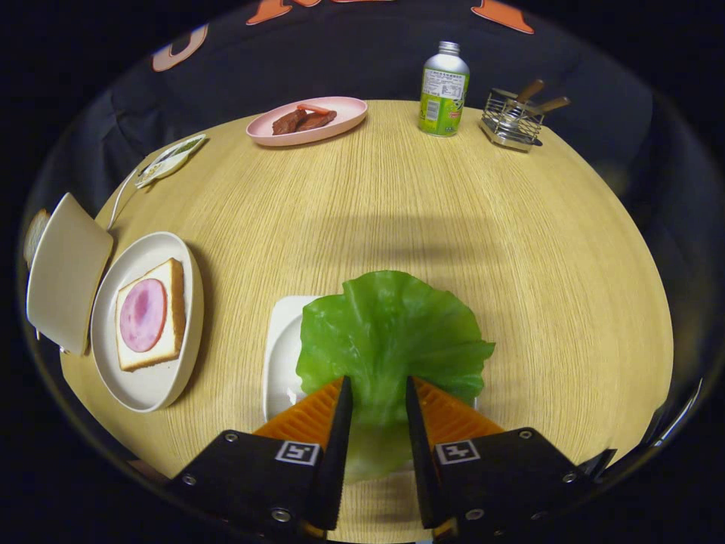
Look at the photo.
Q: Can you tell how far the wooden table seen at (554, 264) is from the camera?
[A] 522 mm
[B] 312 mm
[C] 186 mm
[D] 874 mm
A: C
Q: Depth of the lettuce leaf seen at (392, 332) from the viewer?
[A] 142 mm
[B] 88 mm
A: A
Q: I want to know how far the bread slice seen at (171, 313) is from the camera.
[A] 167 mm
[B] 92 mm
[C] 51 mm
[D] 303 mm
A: A
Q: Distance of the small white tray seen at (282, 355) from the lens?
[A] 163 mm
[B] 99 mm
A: A
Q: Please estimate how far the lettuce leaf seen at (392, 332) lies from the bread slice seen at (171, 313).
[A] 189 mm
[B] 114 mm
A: A
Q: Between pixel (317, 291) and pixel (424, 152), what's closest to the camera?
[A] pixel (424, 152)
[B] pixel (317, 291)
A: B
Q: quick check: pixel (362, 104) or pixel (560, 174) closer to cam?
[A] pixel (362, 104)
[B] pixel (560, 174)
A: B
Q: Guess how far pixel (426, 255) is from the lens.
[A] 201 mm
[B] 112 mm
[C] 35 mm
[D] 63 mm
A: A
